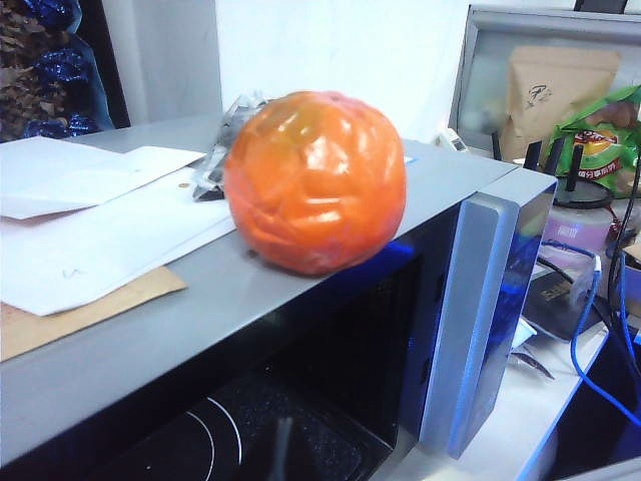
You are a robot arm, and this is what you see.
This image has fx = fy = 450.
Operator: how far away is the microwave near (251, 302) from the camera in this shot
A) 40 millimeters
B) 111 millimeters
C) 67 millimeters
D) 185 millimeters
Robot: D
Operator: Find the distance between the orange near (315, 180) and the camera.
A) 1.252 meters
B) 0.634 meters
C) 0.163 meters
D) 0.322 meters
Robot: C
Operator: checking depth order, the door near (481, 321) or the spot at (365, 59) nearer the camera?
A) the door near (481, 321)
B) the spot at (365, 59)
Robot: A
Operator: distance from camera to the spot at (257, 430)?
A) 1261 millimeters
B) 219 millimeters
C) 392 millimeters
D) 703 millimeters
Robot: C
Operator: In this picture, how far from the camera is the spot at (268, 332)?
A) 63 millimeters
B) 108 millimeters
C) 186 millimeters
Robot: C
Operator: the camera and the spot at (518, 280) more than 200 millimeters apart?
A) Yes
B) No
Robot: A
